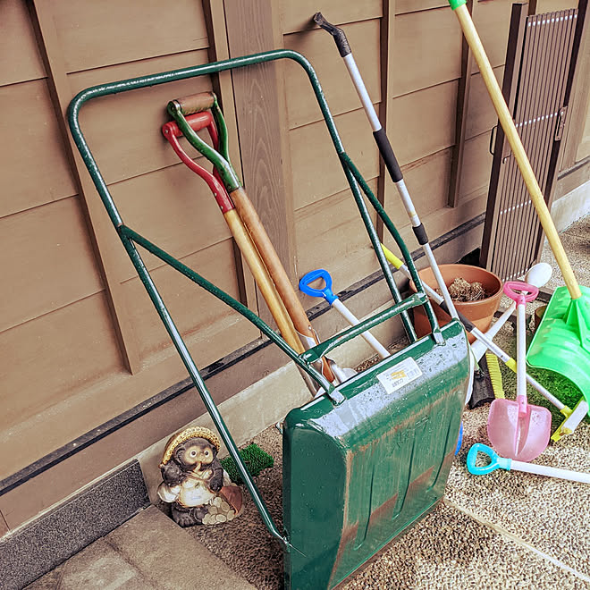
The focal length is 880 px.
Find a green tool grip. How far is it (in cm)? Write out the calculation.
Pixel: (197, 102)
Opposite edges: (180, 106), (216, 97)
Apparent span = √((216 − 180)² + (106 − 97)²) = 37 px
True span ≈ 10.2 cm
Distance from the camera = focal length × true span / apparent span = 880 × 10.2 / 37 = 242.6 cm
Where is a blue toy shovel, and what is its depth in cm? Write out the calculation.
Pixel: (517, 466)
Opposite edges: (467, 457), (589, 478)
Apparent span = √((589 − 467)² + (478 − 457)²) = 124 px
True span ≈ 38.5 cm
Distance from the camera = focal length × true span / apparent span = 880 × 38.5 / 124 = 273.2 cm
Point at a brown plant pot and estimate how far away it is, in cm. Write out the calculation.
Pixel: (463, 307)
Opposite edges: (414, 307), (501, 288)
Apparent span = √((501 − 414)² + (307 − 288)²) = 89 px
True span ≈ 33.5 cm
Distance from the camera = focal length × true span / apparent span = 880 × 33.5 / 89 = 331.2 cm
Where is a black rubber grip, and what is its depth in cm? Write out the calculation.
Pixel: (388, 155)
Opposite edges: (378, 130), (399, 181)
Apparent span = √((399 − 378)² + (181 − 130)²) = 55 px
True span ≈ 16.4 cm
Distance from the camera = focal length × true span / apparent span = 880 × 16.4 / 55 = 262.4 cm
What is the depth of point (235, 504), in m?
2.679
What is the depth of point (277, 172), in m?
2.686
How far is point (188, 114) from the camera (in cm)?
239.7
